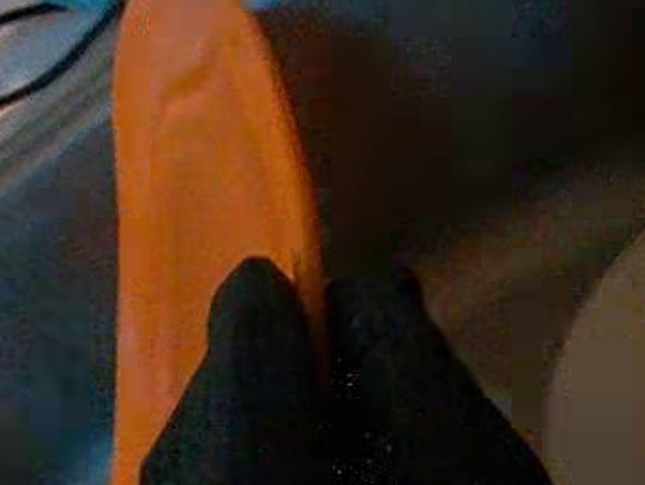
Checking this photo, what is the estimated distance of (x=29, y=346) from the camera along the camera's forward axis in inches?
13.95

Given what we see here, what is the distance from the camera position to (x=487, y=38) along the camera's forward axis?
1.004 ft

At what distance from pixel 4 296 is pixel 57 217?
0.049m

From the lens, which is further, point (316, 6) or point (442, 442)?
point (316, 6)

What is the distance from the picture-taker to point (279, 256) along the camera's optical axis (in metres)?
0.097

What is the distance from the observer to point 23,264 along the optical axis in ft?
1.106

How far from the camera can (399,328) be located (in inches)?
3.09

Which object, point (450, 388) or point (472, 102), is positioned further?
point (472, 102)

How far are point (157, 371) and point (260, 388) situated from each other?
0.131 metres

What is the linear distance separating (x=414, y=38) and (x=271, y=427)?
26.4 centimetres

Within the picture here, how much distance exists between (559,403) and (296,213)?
0.676 ft

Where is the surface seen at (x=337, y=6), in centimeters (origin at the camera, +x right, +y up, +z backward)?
(0.5, 9.3, -29.8)

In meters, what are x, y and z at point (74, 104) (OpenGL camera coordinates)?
(-0.110, 0.061, -0.324)

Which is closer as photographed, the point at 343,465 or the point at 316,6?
the point at 343,465

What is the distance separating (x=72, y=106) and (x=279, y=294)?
0.888ft

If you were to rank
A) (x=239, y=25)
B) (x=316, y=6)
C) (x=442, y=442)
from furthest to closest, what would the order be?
1. (x=316, y=6)
2. (x=239, y=25)
3. (x=442, y=442)

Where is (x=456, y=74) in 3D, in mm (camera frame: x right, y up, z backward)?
(55, 70, -317)

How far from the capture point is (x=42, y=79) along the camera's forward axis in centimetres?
37.0

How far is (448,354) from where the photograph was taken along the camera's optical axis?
7.7cm

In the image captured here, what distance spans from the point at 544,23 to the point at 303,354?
0.258 m

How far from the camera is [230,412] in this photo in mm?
67

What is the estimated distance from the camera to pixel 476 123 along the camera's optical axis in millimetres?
331

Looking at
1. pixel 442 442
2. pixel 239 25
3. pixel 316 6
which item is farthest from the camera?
pixel 316 6
